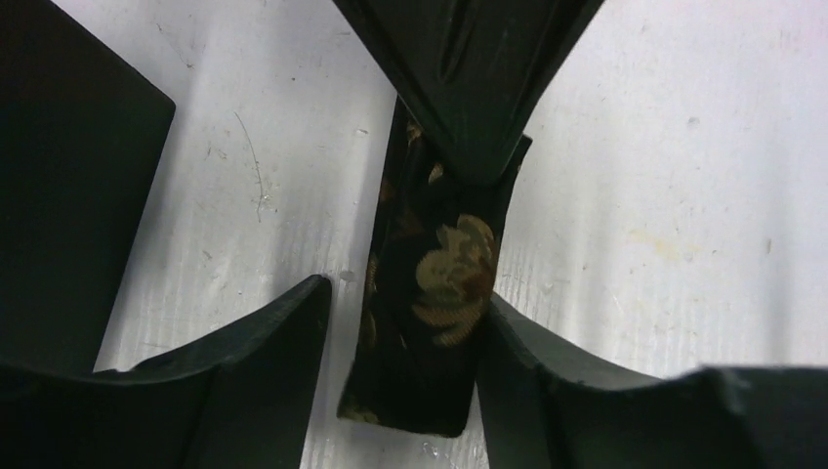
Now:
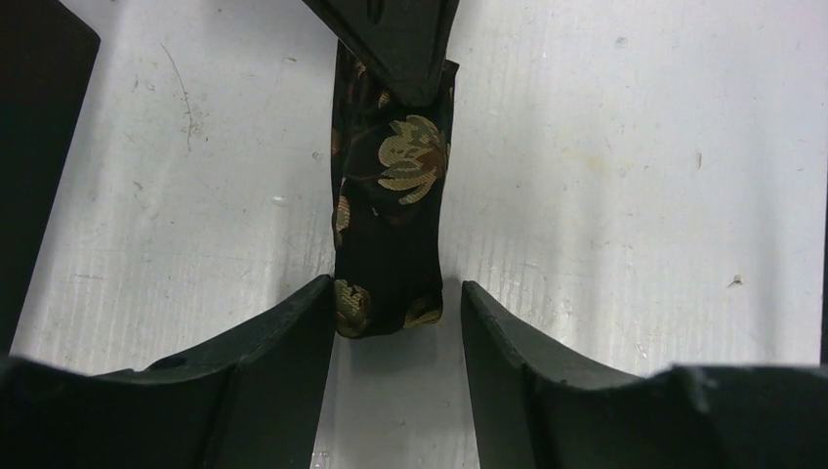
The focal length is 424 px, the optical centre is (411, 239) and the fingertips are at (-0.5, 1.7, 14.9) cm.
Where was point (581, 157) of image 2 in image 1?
[648, 240]
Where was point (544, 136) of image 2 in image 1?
[612, 217]
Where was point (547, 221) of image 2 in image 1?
[612, 305]
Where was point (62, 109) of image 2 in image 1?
[138, 180]
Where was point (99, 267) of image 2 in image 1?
[166, 336]
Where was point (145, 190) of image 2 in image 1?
[214, 259]
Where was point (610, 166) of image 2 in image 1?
[677, 250]
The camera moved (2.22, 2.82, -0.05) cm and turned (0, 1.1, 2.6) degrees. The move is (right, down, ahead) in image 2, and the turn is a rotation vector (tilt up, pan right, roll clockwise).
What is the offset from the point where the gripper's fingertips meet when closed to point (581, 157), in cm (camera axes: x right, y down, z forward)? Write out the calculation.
In image 1: (648, 240)
Lens distortion: small
With the camera's turn undone = (648, 240) rotated by (0, -1.1, -2.6) degrees = (637, 230)
Parallax in y = 230 - 157 = 73 px
Pixels from centre = 230 - 239 = -9 px
Depth = (focal length × move down - pixels from centre × move ahead) / parallax = (424 × 2.82 - (-9) × (-0.05)) / 73 = (1195.68 - 0.45) / 73 = 1195.23 / 73 = 16.4 cm
Right of the camera = (x - centre x) × depth / focal length = (581 - 411) × 16.4 / 424 = 6.6 cm
Down from the camera = (y - centre y) × depth / focal length = (157 - 239) × 16.4 / 424 = -3.2 cm
From the fingertips = (right, down, depth) - fingertips = (6.6, -3.2, 16.4) - (-0.5, 1.7, 14.9) = (7.1, -4.9, 1.5) cm
If I closed now, would that point be between the fingertips? no
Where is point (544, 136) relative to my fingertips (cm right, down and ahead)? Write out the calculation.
In image 1: (612, 217)
Lens distortion: small
With the camera's turn undone = (612, 217) rotated by (0, -1.1, -2.6) degrees = (601, 208)
Parallax in y = 208 - 136 = 72 px
Pixels from centre = 208 - 239 = -31 px
Depth = (focal length × move down - pixels from centre × move ahead) / parallax = (424 × 2.82 - (-31) × (-0.05)) / 72 = (1195.68 - 1.55) / 72 = 1194.13 / 72 = 16.6 cm
Right of the camera = (x - centre x) × depth / focal length = (544 - 411) × 16.6 / 424 = 5.2 cm
Down from the camera = (y - centre y) × depth / focal length = (136 - 239) × 16.6 / 424 = -4.0 cm
From the fingertips = (right, down, depth) - fingertips = (5.2, -4.0, 16.6) - (-0.5, 1.7, 14.9) = (5.7, -5.7, 1.7) cm
If I closed now, would that point be between the fingertips? no
